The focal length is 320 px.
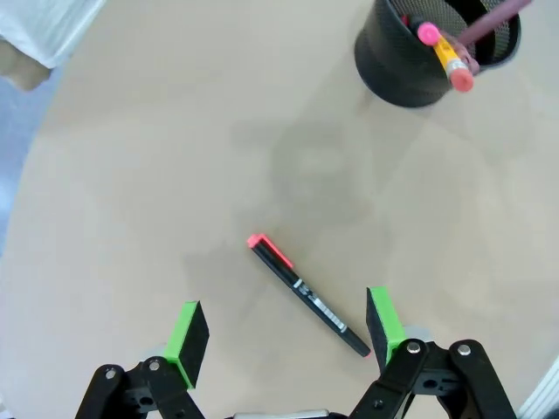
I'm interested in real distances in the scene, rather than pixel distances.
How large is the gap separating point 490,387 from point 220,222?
0.679 feet

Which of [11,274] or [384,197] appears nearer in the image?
[384,197]

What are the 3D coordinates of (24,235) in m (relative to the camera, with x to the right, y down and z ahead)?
(-0.272, 0.018, 0.258)

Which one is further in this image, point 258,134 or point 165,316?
point 165,316

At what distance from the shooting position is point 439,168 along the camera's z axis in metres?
0.222

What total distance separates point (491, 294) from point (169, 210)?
282 mm

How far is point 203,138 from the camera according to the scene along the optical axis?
0.233 metres

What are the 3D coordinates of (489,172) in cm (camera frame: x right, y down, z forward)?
(17.0, -3.7, 21.8)

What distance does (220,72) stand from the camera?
22.6 centimetres

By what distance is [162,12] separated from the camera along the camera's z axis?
0.732 ft

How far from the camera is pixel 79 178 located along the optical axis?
0.245 meters

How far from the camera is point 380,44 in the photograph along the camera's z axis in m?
0.158

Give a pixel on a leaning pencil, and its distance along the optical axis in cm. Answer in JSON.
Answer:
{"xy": [450, 64], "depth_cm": 8.7}

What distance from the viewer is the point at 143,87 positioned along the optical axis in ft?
0.760

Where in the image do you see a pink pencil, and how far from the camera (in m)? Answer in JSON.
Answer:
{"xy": [493, 16], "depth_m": 0.101}

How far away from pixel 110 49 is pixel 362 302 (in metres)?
0.310

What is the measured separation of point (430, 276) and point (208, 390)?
0.220 metres

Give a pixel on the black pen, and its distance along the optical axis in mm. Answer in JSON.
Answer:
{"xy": [306, 294], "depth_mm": 231}

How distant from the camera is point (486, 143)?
8.48 inches
